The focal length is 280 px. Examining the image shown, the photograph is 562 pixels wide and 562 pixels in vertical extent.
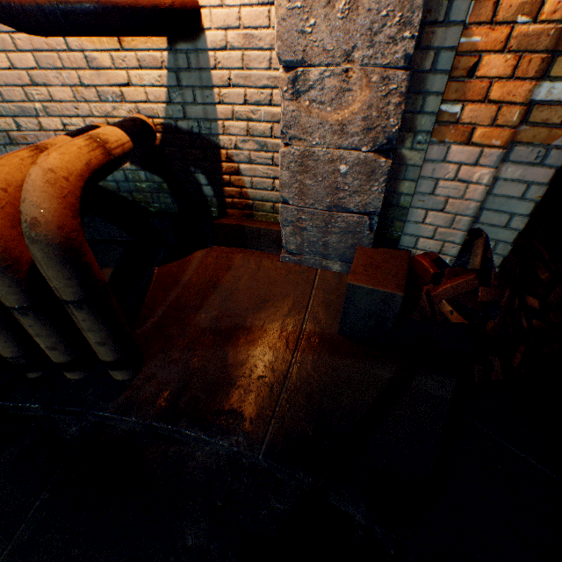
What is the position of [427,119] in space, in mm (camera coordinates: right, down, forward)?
(812, -895, 1562)

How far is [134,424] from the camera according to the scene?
66.3 inches

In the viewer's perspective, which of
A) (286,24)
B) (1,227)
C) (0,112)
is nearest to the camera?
(1,227)

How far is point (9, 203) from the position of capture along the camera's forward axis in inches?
50.9

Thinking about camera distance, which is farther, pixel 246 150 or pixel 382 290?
pixel 246 150

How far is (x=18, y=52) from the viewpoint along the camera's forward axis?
1.82 m

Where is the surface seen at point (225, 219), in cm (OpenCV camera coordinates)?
(-46, -50, 232)

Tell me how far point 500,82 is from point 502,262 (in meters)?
1.13

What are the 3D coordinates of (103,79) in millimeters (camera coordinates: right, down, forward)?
(-1183, -1341, 1870)

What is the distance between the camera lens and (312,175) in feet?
5.81

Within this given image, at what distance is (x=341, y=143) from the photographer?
1.61m

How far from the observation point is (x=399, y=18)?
1235mm

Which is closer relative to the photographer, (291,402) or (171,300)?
(291,402)

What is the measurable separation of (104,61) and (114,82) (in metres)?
0.12

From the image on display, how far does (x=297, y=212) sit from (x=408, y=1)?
1134 millimetres

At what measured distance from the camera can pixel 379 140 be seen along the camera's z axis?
1.54m

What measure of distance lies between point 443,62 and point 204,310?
2070 mm

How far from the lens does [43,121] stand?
6.77ft

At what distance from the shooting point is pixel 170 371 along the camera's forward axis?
6.14 ft

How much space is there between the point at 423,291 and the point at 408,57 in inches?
52.4

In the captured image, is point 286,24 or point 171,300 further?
point 171,300

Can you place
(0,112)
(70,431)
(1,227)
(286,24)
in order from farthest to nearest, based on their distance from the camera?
(0,112) > (70,431) > (286,24) > (1,227)

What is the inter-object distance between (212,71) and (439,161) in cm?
146
